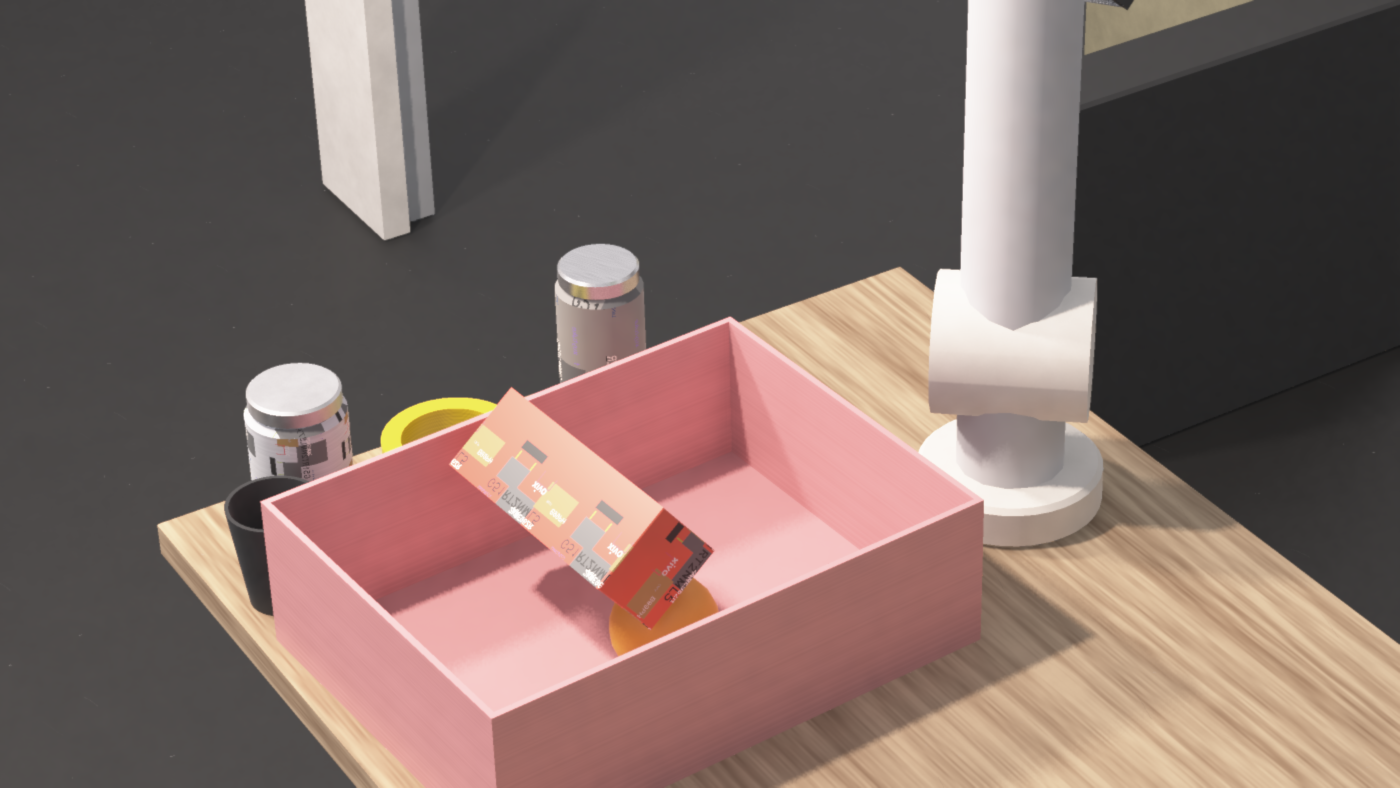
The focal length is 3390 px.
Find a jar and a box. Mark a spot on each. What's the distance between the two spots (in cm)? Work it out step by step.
Jar: at (598, 309), depth ≈ 255.9 cm
Box: at (582, 509), depth ≈ 229.9 cm
Gap in the image plane ≈ 14.2 cm
Depth gap = 255.9 - 229.9 = 26.0 cm
Distance = √(gap in the image plane² + depth gap²) = √(14.2² + 26.0²) = 29.6 cm
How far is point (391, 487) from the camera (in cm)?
241.0
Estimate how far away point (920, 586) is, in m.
2.333
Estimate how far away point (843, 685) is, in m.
2.332
